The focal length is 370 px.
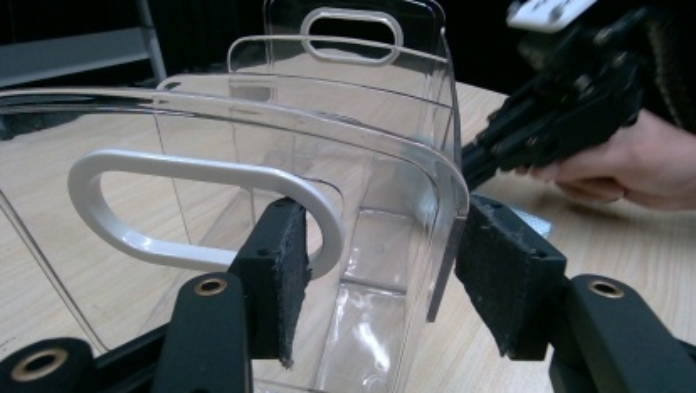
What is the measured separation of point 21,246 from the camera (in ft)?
0.825

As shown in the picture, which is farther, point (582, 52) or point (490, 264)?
point (582, 52)

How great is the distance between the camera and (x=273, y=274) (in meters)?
0.072

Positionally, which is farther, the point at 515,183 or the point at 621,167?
the point at 515,183

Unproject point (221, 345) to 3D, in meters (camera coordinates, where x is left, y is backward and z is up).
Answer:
(0.019, -0.054, -0.022)

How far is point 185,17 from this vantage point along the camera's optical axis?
2137 millimetres

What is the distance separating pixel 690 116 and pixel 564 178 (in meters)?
0.103

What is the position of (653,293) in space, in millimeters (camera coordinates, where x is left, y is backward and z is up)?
(-204, -239, -65)

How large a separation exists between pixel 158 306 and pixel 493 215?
20.0cm

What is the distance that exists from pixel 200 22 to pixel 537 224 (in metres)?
2.442

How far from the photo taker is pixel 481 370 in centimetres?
19.2

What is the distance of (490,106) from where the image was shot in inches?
19.05

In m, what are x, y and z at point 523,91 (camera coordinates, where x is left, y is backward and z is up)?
(-0.129, -0.265, 0.077)

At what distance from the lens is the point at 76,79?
6.211 ft

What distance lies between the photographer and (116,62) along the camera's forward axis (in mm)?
1764

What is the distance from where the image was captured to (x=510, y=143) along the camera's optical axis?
0.238m

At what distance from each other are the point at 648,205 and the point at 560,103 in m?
0.117

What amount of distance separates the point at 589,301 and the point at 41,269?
29.4cm

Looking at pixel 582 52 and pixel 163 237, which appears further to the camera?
pixel 163 237

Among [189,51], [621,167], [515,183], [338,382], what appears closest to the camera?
[338,382]

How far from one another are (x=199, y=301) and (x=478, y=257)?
0.209 ft

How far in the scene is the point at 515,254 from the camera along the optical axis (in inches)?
2.94

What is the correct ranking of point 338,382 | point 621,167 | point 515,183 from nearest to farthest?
point 338,382, point 621,167, point 515,183
